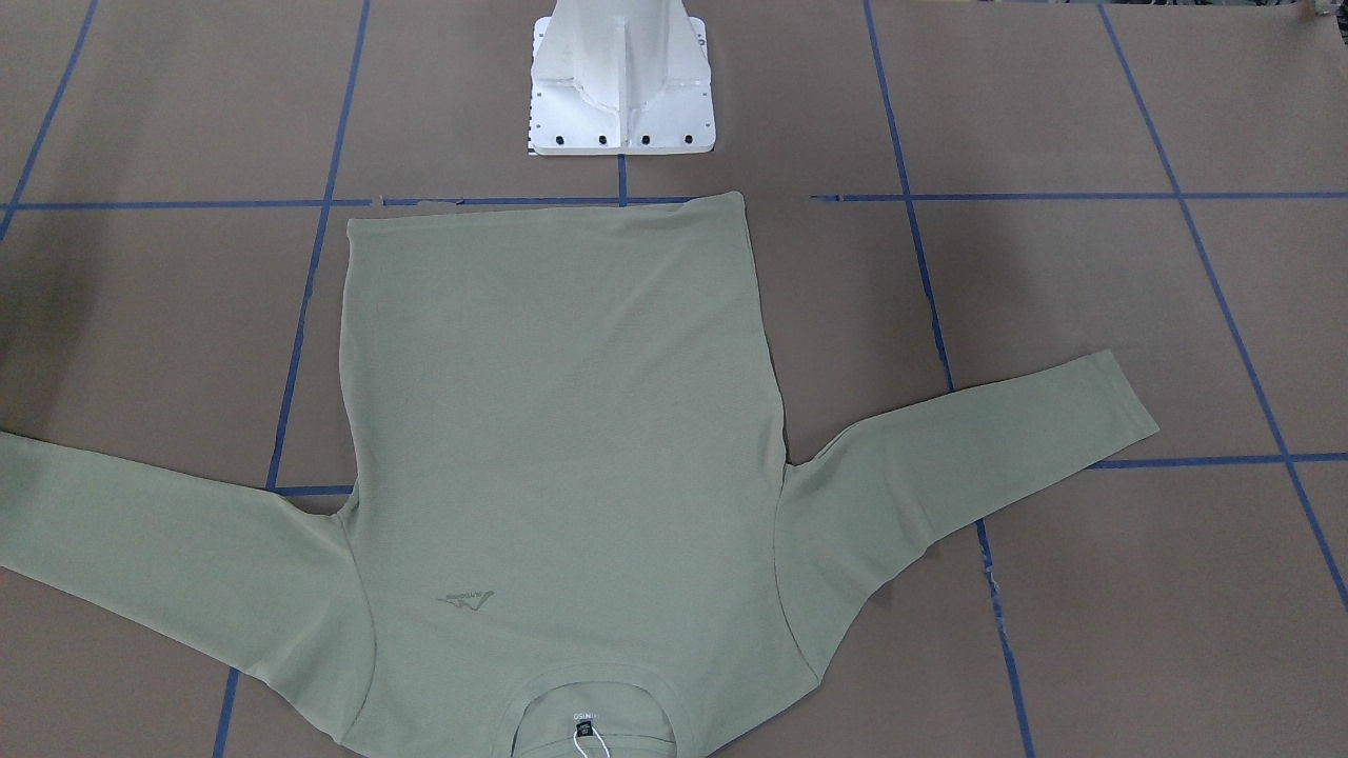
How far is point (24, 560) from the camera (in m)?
0.759
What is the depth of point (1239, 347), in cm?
94.0
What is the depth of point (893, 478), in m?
0.840
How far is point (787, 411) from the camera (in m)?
0.877
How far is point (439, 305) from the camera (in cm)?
91.3
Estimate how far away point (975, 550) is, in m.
0.815
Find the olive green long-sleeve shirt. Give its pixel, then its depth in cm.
(576, 502), 81.4 cm
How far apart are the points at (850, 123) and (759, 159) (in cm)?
15.6
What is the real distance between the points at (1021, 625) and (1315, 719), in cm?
30.8
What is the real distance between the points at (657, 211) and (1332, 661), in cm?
92.6
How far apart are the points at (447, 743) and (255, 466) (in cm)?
37.6
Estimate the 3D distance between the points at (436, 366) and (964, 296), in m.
0.682
